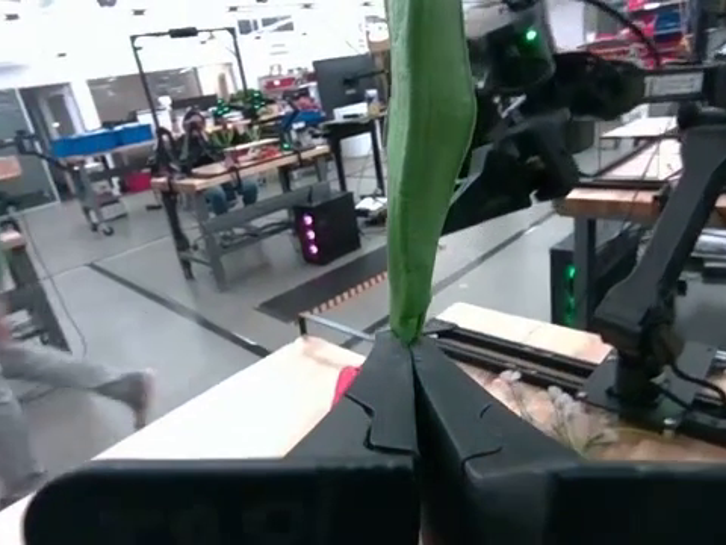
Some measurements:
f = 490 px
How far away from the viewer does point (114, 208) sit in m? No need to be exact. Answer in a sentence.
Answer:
Relative to the camera, point (114, 208) sits at a depth of 5.7 m.
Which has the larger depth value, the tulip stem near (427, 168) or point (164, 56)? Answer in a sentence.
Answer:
In this photo, of the tulip stem near (427, 168) and point (164, 56), the more distant one is point (164, 56).
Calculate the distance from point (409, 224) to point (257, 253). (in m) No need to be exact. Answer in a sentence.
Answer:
A straight line from point (409, 224) to point (257, 253) would be 4.3 m long.
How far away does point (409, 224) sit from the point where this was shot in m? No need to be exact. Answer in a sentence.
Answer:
Point (409, 224) is at a depth of 0.1 m.
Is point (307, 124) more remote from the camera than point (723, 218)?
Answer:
yes
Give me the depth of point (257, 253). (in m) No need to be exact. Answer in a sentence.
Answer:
Point (257, 253) sits 4.3 m from the camera.
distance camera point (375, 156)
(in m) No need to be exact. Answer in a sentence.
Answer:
Relative to the camera, point (375, 156) sits at a depth of 4.9 m.
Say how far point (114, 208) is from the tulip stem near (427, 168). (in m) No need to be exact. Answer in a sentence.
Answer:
The distance of point (114, 208) from the tulip stem near (427, 168) is about 6.4 m.
